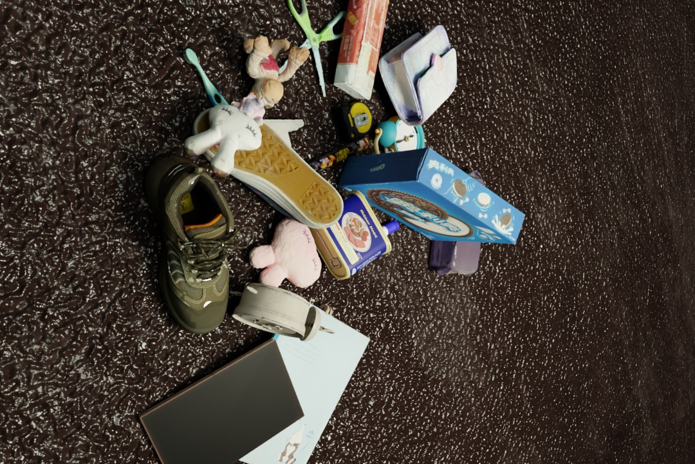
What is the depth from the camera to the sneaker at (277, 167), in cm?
82.9
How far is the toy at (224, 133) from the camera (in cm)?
75.6
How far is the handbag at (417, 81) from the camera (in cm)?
100.6
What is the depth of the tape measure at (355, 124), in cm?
95.1
